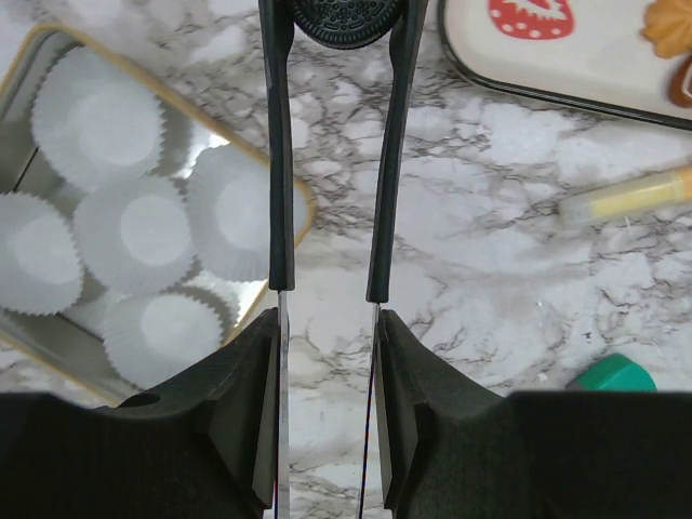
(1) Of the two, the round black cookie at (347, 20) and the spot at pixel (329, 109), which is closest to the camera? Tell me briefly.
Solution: the round black cookie at (347, 20)
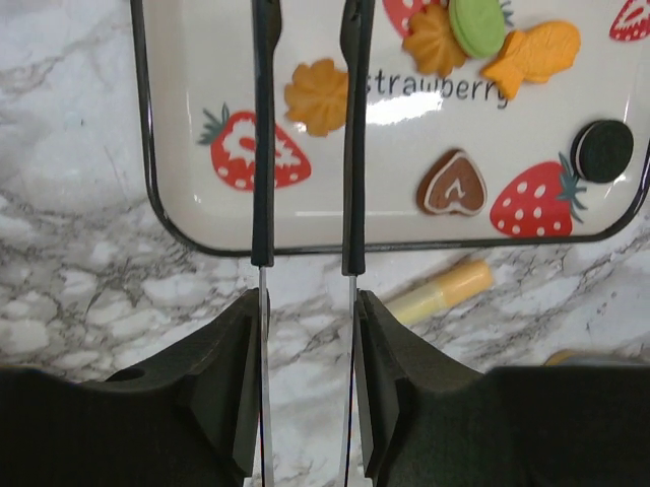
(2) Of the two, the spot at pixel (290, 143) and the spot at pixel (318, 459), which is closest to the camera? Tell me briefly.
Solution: the spot at pixel (290, 143)
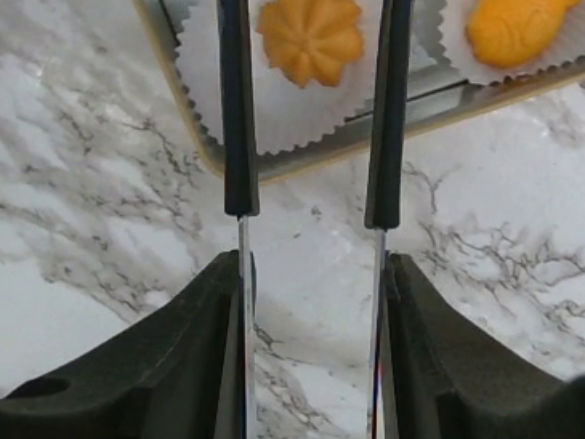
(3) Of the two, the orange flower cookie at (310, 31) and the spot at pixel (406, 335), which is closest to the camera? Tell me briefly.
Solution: the spot at pixel (406, 335)
